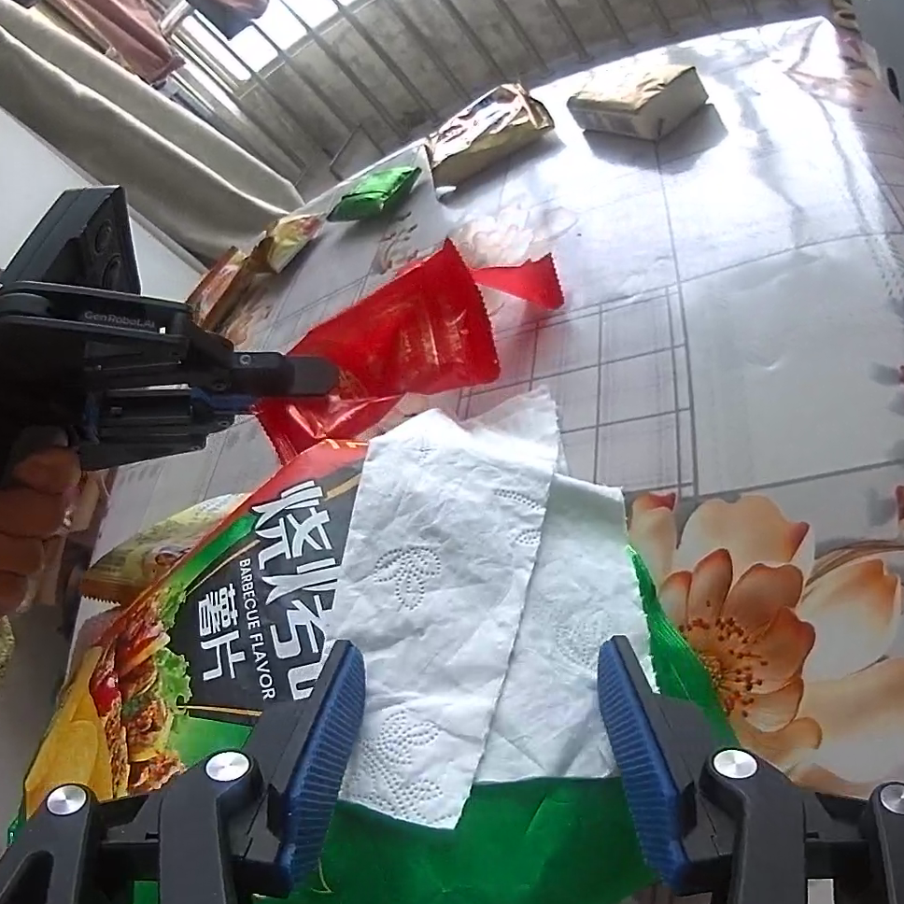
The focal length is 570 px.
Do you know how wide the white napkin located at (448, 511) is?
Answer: 4.4 cm or so.
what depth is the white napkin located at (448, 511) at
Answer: I'd say 14.2 cm.
